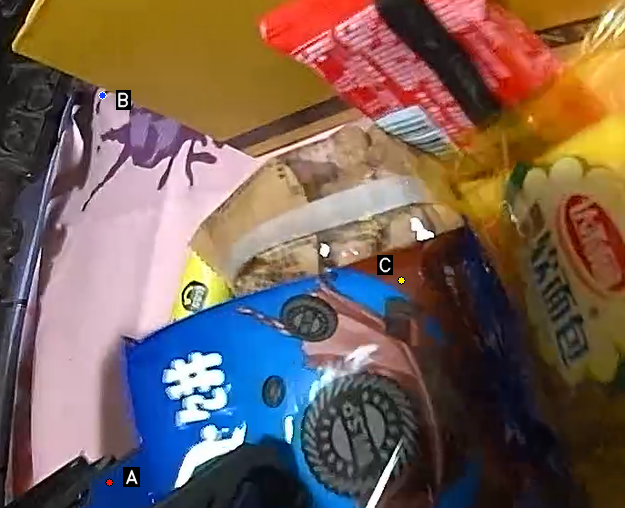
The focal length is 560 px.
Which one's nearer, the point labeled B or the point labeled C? the point labeled C
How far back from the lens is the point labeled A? 14.7 centimetres
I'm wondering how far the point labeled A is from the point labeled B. 37.7 centimetres
